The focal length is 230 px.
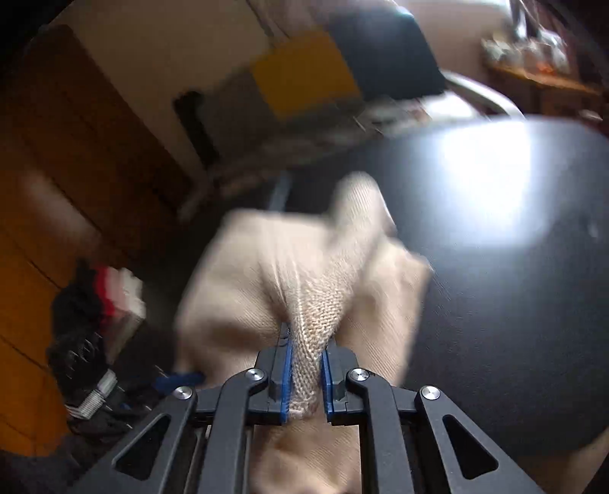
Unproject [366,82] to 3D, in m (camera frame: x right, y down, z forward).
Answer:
(0.255, -0.711, 0.706)

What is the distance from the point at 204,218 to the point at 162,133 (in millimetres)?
1077

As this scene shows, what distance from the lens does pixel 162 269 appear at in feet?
1.817

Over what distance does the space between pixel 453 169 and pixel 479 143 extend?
96 mm

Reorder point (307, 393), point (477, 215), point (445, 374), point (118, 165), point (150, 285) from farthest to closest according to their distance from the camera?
1. point (118, 165)
2. point (150, 285)
3. point (477, 215)
4. point (445, 374)
5. point (307, 393)

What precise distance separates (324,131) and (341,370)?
77.9 centimetres

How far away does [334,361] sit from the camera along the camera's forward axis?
89 mm

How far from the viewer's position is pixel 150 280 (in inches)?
21.89

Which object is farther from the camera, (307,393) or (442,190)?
(442,190)

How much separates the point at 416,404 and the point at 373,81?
1020 millimetres

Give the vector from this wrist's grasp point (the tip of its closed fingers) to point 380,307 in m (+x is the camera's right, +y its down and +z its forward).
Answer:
(0.061, 0.000, 0.048)

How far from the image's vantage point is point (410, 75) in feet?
2.061

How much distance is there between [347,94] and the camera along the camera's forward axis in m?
0.755

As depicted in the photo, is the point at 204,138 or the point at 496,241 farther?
the point at 204,138

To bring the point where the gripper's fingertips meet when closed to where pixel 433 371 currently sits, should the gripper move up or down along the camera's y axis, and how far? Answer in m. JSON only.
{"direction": "down", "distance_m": 0.062}

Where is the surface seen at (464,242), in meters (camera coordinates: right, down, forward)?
(0.184, -0.021, 0.221)

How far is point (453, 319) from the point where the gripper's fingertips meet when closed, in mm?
154

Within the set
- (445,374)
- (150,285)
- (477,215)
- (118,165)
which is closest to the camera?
(445,374)

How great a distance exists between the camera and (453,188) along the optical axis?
26.4 cm

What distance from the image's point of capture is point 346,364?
8.8 centimetres

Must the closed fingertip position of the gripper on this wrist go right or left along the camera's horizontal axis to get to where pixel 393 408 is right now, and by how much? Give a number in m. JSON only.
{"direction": "right", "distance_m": 0.027}

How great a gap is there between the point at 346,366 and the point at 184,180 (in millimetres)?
1568

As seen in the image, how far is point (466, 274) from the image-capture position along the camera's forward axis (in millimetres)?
201

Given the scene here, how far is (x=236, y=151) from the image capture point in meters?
0.965

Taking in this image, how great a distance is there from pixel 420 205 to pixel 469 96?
2.160 ft

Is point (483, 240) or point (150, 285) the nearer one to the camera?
point (483, 240)

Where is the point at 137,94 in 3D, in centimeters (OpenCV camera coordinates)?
(-102.4, -103.1, 89.4)
